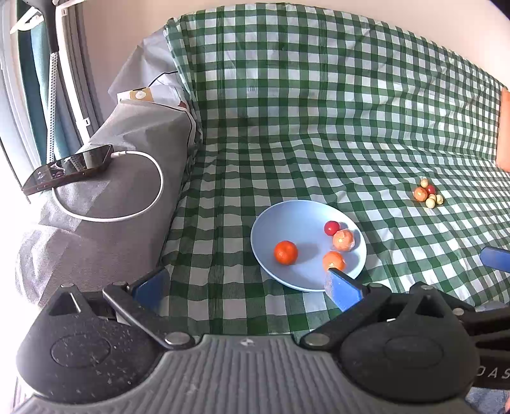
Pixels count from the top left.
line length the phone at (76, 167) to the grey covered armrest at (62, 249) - 13.3cm
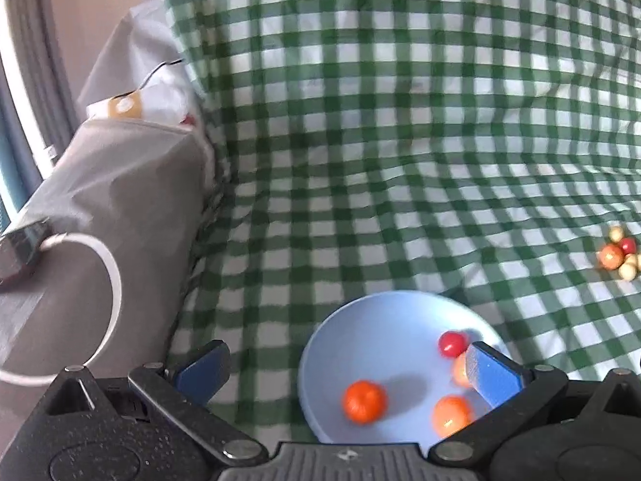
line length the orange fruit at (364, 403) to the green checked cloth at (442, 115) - 48.4cm
